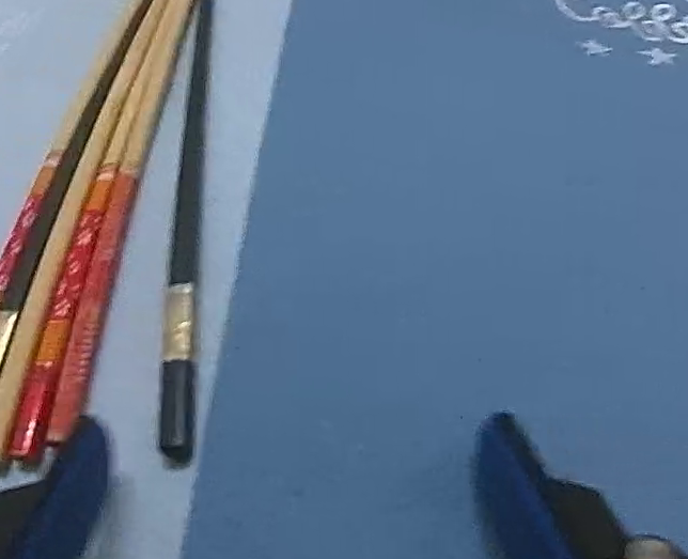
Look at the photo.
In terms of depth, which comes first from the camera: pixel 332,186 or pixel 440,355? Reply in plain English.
The nearer one is pixel 440,355.
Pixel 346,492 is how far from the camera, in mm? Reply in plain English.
Approximately 122 millimetres.
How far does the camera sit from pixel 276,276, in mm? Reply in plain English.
Roughly 155 millimetres.
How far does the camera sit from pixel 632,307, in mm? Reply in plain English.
147 millimetres.
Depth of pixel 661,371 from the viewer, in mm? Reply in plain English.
The depth is 135 millimetres.
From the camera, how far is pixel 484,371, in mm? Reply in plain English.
Its depth is about 138 millimetres.
